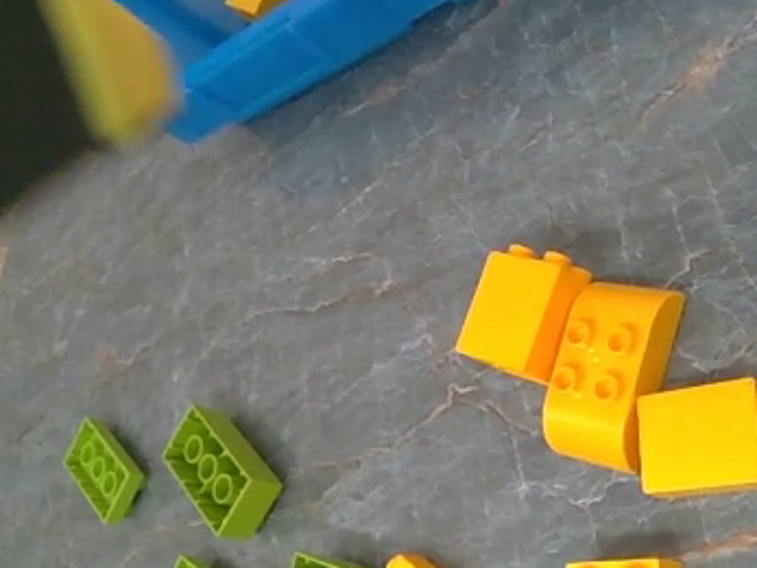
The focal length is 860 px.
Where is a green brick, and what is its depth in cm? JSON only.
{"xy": [225, 479], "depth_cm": 38.7}
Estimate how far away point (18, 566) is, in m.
0.520
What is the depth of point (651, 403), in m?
0.272
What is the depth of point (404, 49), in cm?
41.0
